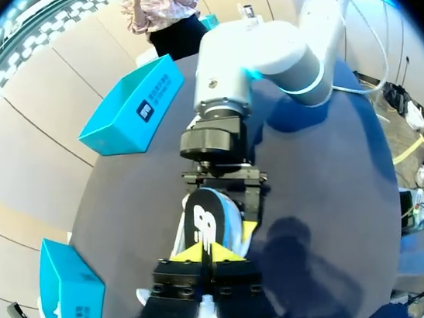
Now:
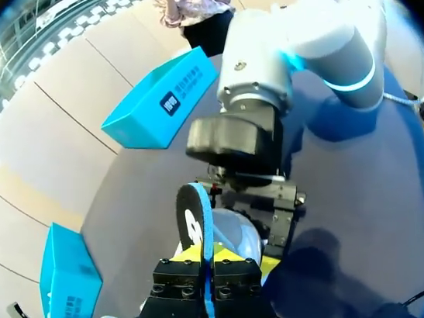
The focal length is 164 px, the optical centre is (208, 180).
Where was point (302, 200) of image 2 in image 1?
[265, 178]
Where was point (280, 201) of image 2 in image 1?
[249, 180]
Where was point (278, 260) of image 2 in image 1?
[255, 223]
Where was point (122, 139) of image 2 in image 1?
[99, 147]
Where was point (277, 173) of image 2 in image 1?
[244, 161]
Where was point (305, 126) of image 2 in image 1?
[264, 122]
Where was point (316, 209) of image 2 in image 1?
[280, 188]
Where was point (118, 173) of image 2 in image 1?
[99, 180]
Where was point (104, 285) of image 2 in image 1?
[107, 288]
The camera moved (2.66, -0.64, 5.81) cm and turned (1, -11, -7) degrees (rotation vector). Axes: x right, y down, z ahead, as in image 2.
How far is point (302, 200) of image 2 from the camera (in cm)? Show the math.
In image 1: (265, 178)
Lens distortion: too large to triangulate
Depth by eye ≈ 13.5 cm
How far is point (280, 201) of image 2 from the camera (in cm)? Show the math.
In image 1: (249, 180)
Lens distortion: too large to triangulate
Depth by eye ≈ 14.1 cm
